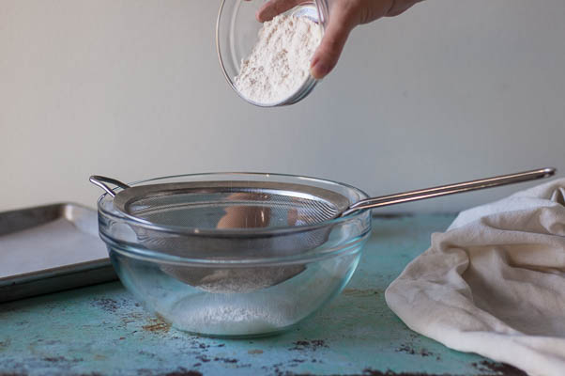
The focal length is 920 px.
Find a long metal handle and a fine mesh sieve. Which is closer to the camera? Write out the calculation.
Long metal handle: pixel (449, 190), depth ≈ 67.6 cm
Fine mesh sieve: pixel (251, 221), depth ≈ 81.8 cm
Depths: 67.6 < 81.8
Closer to the camera: long metal handle
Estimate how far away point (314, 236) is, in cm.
66.8
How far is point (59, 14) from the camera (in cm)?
104.7
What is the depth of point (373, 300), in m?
0.790
